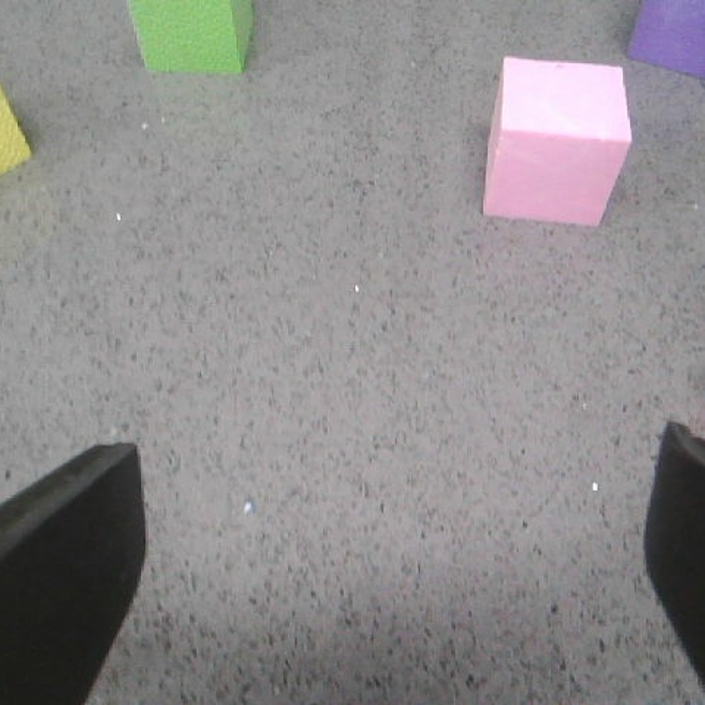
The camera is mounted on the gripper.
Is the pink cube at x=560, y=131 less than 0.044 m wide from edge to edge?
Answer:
no
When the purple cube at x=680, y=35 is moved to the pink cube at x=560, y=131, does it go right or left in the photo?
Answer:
left
